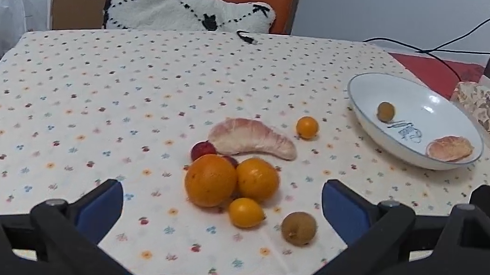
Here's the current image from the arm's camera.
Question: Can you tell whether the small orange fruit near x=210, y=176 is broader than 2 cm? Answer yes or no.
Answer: Yes.

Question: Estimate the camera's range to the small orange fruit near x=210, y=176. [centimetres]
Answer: 26.7 cm.

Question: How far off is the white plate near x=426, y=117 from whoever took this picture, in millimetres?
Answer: 458 mm.

